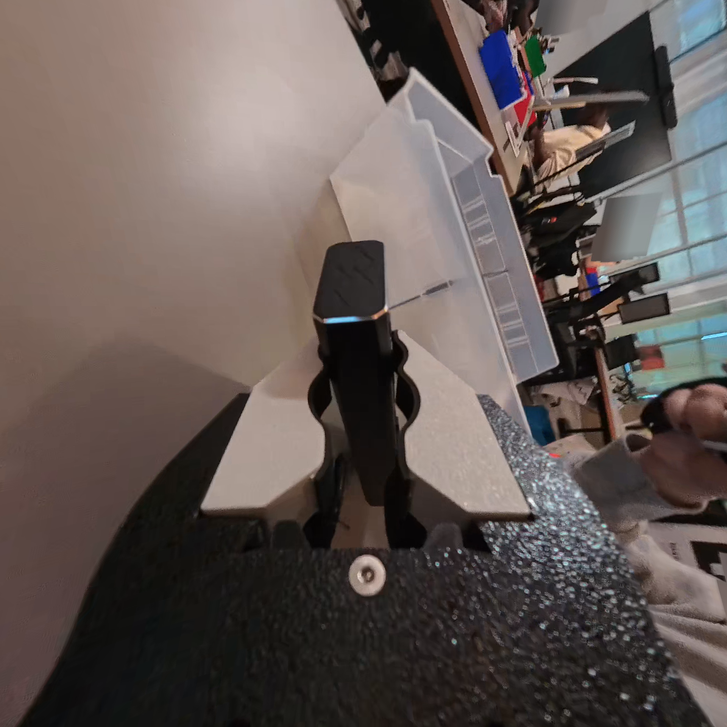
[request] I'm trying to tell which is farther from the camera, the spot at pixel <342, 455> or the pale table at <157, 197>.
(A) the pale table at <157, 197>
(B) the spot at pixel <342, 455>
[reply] (B) the spot at pixel <342, 455>
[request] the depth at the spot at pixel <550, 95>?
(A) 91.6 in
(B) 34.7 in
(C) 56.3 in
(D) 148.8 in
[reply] (D) 148.8 in
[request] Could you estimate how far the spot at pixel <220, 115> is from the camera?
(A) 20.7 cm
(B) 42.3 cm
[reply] (A) 20.7 cm
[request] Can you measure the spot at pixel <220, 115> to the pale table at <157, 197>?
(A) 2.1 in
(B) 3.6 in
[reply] (B) 3.6 in
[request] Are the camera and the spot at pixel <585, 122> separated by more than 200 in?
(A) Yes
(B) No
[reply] (B) No
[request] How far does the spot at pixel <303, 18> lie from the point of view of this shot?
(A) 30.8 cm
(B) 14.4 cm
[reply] (A) 30.8 cm
